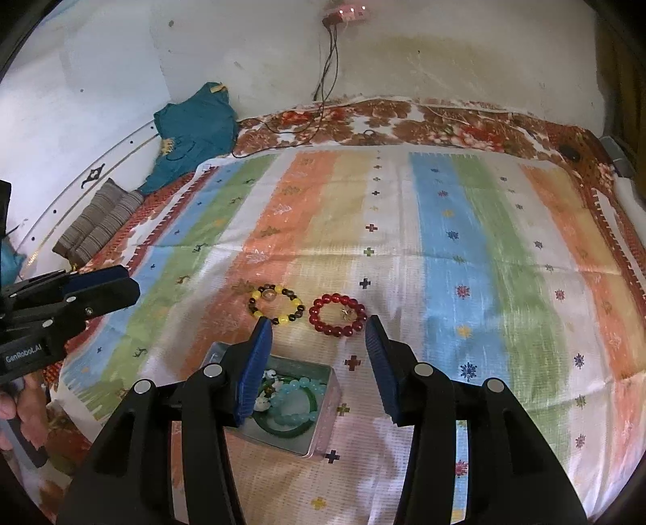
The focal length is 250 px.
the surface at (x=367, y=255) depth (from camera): 14.9 inches
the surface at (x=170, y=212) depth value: 24.7 inches
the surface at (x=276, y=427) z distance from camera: 9.0 inches
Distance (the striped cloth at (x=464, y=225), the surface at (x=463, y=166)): 9.8 inches
